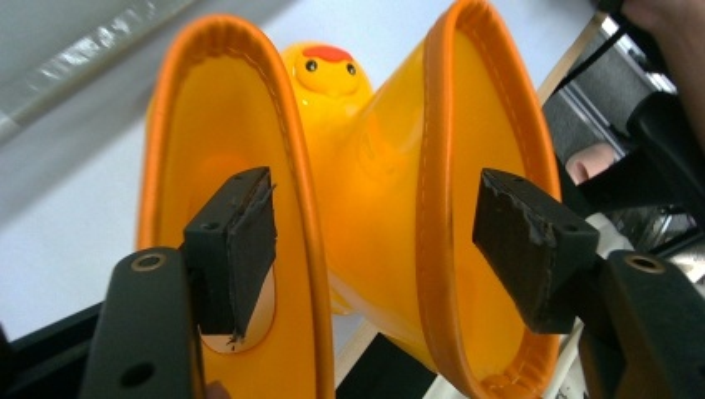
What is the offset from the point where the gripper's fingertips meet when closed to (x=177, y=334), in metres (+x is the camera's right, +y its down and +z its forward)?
(-0.031, 0.025, -0.054)

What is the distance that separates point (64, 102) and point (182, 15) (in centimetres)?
10.6

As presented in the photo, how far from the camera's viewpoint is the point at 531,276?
84mm

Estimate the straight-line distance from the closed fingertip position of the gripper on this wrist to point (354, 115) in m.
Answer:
0.18

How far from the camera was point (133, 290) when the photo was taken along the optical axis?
6.3 cm

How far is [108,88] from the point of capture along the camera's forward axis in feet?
0.84

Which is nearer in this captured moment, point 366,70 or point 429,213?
point 429,213

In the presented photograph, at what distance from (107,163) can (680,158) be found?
1.991 feet

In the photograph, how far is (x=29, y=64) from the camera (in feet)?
0.79

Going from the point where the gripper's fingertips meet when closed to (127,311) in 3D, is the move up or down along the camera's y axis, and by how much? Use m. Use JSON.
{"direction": "down", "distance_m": 0.023}

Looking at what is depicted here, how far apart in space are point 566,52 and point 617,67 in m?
1.36

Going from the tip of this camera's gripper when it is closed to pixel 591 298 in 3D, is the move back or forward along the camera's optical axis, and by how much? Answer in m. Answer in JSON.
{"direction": "back", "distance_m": 0.035}

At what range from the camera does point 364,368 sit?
0.30 meters

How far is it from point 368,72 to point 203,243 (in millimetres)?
284

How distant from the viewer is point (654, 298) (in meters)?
0.06

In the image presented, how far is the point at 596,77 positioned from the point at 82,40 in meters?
1.65

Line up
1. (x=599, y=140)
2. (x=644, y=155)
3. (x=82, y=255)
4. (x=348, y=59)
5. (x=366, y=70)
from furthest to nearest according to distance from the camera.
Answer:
(x=599, y=140) > (x=644, y=155) > (x=366, y=70) > (x=348, y=59) > (x=82, y=255)

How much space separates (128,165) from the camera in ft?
0.82

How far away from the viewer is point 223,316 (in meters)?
0.08

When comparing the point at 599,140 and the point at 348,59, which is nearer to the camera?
the point at 348,59

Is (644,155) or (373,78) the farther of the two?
(644,155)

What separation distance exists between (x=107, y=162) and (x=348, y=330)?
0.21 meters

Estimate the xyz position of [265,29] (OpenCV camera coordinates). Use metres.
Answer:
(-0.073, -0.143, 0.300)

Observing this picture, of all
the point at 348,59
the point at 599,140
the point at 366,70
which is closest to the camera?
the point at 348,59

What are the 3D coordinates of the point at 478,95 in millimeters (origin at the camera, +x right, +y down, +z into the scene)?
(63, -53, 182)

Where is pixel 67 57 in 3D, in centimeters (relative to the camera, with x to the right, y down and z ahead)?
(-19.8, -9.9, 24.8)

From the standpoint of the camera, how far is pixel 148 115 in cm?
26.1
